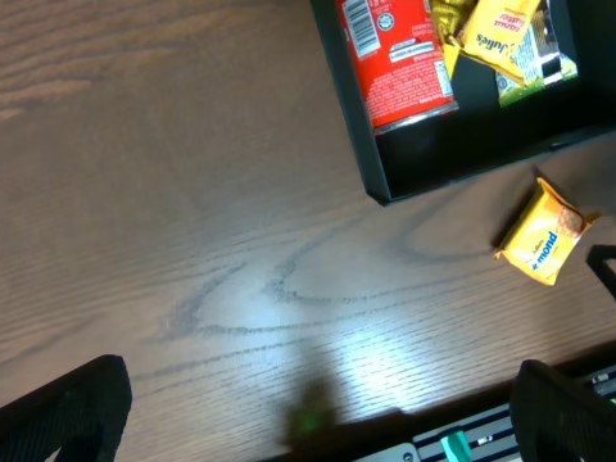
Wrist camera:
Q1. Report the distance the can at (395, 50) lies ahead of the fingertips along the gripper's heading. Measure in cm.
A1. 22.3

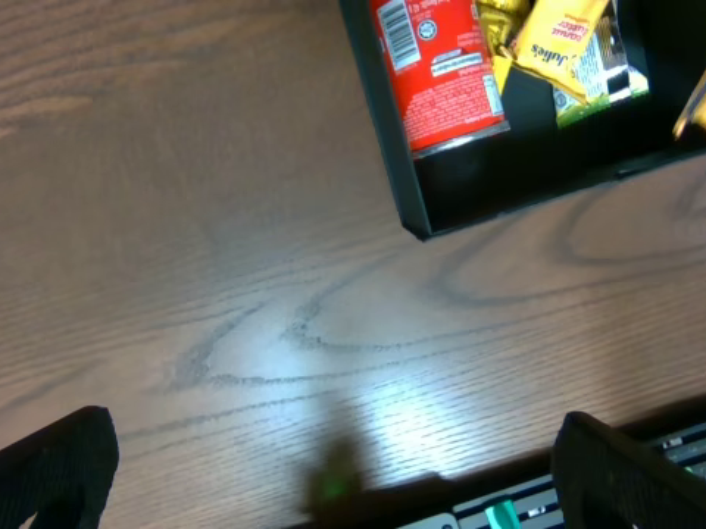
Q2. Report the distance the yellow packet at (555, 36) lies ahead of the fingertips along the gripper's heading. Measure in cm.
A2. 24.5

